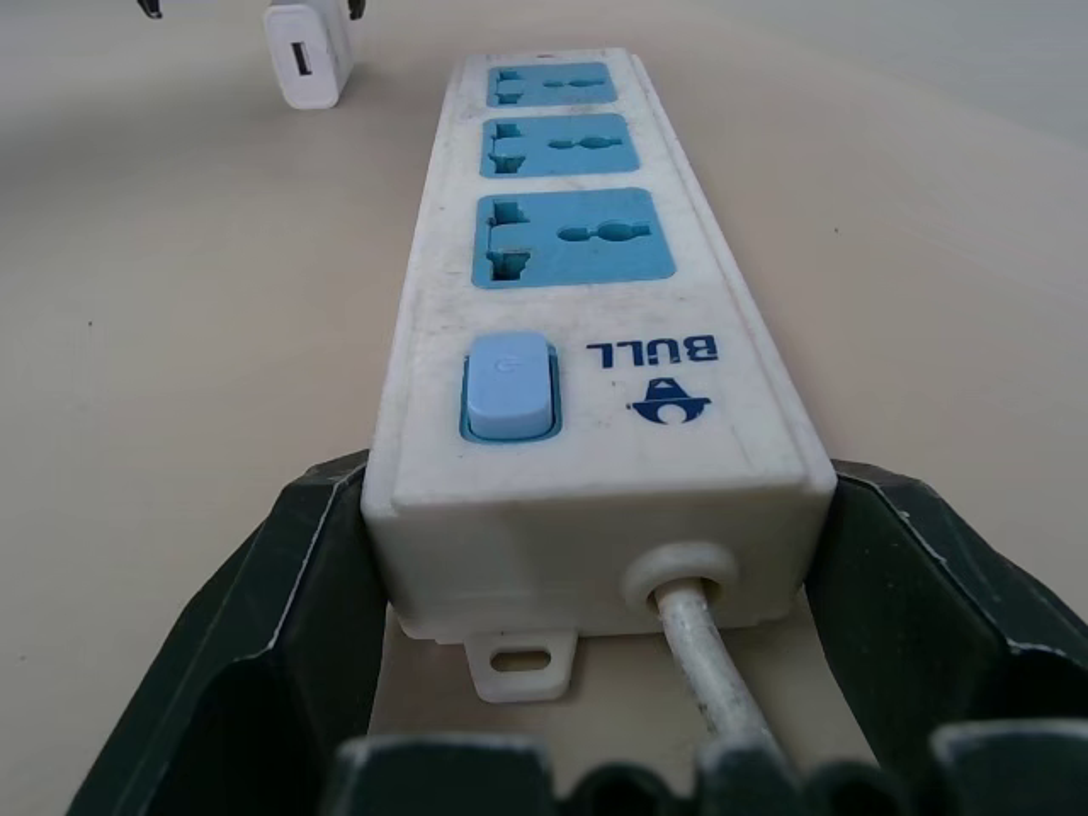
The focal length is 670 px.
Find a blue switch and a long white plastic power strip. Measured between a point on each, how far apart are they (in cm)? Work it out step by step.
Blue switch: at (507, 373), depth ≈ 8.5 cm
Long white plastic power strip: at (595, 437), depth ≈ 8.1 cm
Gap across the image ≈ 1.3 cm
Depth gap = 8.5 - 8.1 = 0.4 cm
Total distance = √(gap across the image² + depth gap²) = √(1.3² + 0.4²) = 1.4 cm
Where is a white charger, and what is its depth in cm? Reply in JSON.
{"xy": [308, 33], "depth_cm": 24.2}
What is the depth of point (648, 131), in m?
0.155
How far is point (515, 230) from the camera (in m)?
0.120
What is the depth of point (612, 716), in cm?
9.5
